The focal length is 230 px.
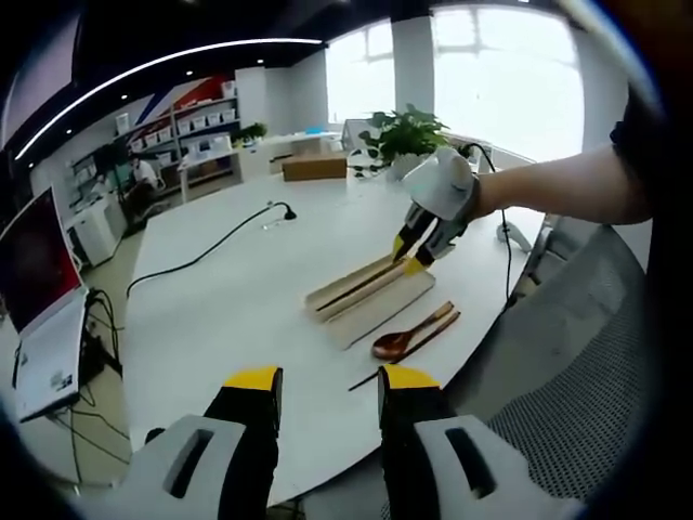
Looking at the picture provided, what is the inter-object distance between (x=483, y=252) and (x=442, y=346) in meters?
0.334

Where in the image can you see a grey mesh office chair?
(575,367)

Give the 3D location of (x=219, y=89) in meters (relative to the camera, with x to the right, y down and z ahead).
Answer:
(-2.811, -4.050, 3.613)

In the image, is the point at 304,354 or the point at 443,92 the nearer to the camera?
the point at 304,354

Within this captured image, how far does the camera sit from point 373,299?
1.339 ft

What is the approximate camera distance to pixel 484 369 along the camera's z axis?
0.275m

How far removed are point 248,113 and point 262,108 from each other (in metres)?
0.357

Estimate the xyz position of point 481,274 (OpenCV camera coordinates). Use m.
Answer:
(0.321, 0.025, 0.450)

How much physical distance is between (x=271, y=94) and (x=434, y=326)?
5.996 meters

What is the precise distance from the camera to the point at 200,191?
359.4 centimetres

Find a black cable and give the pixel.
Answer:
(206,252)

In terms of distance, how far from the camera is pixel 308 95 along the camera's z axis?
4.063 m

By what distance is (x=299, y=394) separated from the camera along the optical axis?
10.61 inches

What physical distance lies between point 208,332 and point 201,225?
1.669 feet

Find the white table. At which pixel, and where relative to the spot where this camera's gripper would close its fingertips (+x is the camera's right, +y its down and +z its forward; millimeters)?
(217,303), offset (-243, 30, 283)

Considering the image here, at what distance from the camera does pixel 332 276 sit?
0.467 m

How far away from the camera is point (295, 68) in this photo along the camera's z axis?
13.003 ft

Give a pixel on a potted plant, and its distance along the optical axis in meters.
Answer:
(403, 134), 0.888 meters

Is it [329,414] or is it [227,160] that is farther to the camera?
[227,160]

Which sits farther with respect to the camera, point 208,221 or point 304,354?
point 208,221

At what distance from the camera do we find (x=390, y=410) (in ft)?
0.230

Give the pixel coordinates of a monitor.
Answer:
(37, 265)
